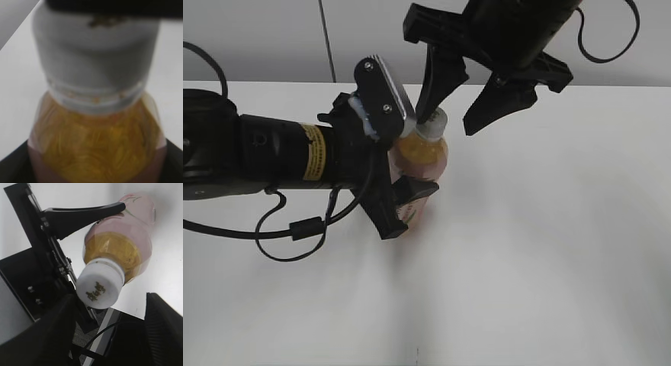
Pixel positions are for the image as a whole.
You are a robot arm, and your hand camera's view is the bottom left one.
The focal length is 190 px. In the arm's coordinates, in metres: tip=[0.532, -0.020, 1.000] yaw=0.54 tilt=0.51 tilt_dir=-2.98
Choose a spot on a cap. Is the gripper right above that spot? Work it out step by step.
Cap: at (100, 288)
Spot straight below the gripper: (110, 306)
Gap right in the picture ≈ -0.004 m
Gap up in the picture ≈ 0.014 m
Picture right, in the arm's axes = (cos(yaw), sin(yaw)) = (cos(0.54), sin(0.54)) = (0.858, 0.514)
Picture up, in the arm's axes = (-sin(yaw), cos(yaw)) = (-0.514, 0.858)
Move = gap right · picture right + gap up · picture up = -0.004 · (0.858, 0.514) + 0.014 · (-0.514, 0.858) = (-0.011, 0.010) m
Goal = tip + move = (0.532, -0.020) + (-0.011, 0.010) = (0.521, -0.010) m
Length of the move = √((-0.011)² + 0.010²) = 0.015 m
Lined up (within 0.02 m)? 0.015 < 0.02, so yes
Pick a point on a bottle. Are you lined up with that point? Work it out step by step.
Bottle: at (121, 240)
Spot straight below the gripper: (110, 306)
Gap right in the picture ≈ -0.005 m (measured in the arm's xy plane; from this camera angle, the point appears right of the landing spot)
Gap up in the picture ≈ 0.040 m
Picture right, in the arm's axes = (cos(yaw), sin(yaw)) = (cos(0.54), sin(0.54)) = (0.858, 0.514)
Picture up, in the arm's axes = (-sin(yaw), cos(yaw)) = (-0.514, 0.858)
Move = gap right · picture right + gap up · picture up = -0.005 · (0.858, 0.514) + 0.040 · (-0.514, 0.858) = (-0.025, 0.032) m
Goal = tip + move = (0.532, -0.020) + (-0.025, 0.032) = (0.507, 0.012) m
Length of the move = √((-0.025)² + 0.032²) = 0.041 m
Lined up (within 0.02 m)? 0.041 ≥ 0.02, so no
